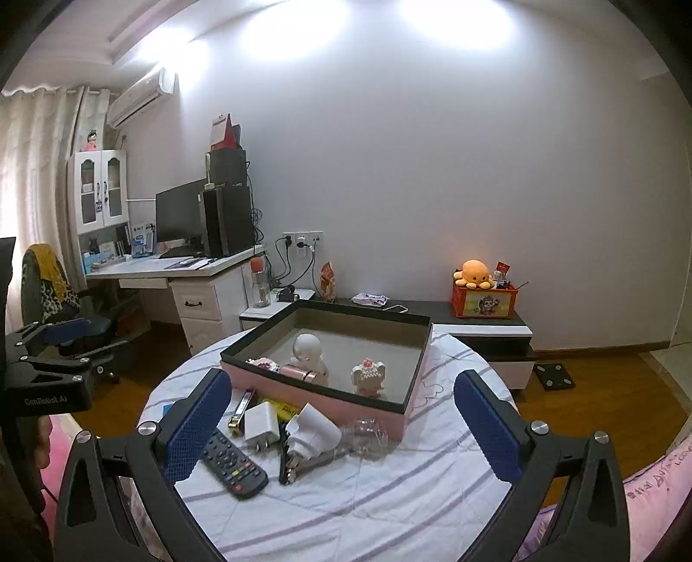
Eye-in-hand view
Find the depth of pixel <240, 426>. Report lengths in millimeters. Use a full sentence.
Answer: The distance from the camera to pixel <240, 426> is 294 mm.
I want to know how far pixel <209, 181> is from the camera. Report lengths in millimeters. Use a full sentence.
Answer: Looking through the camera, pixel <209, 181> is about 1197 mm away.
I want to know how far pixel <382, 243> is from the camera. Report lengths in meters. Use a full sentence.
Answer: The distance from the camera to pixel <382, 243> is 1.427 m.
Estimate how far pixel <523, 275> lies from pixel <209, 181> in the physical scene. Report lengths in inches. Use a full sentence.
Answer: Measured in 3D, the distance from pixel <209, 181> to pixel <523, 275> is 72.3 in.
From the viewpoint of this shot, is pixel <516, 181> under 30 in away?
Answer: no
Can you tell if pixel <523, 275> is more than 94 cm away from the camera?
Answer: yes
